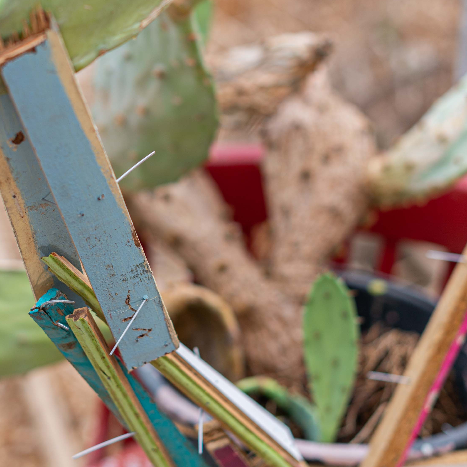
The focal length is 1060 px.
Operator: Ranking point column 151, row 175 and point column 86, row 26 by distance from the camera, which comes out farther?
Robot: point column 151, row 175
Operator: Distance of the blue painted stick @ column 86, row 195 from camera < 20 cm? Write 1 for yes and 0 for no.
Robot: 0
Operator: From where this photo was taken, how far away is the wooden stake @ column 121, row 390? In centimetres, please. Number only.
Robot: 44.5
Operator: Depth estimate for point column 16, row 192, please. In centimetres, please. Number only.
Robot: 41.4
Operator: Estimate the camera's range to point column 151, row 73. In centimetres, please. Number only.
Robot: 64.5
